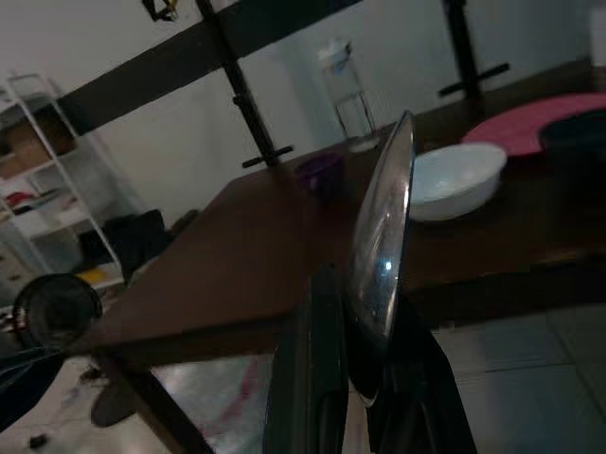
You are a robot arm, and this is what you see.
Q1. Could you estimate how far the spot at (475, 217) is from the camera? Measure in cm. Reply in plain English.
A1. Around 41.0cm.

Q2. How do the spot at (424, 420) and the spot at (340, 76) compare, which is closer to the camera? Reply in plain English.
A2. The closer one is the spot at (424, 420).

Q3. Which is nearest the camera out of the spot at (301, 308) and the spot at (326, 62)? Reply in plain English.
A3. The closer one is the spot at (301, 308).

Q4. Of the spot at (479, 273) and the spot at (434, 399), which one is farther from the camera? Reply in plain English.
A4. The spot at (479, 273) sits farther back.

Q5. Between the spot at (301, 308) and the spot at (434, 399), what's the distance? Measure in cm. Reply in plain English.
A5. About 3.0cm, straight-line.

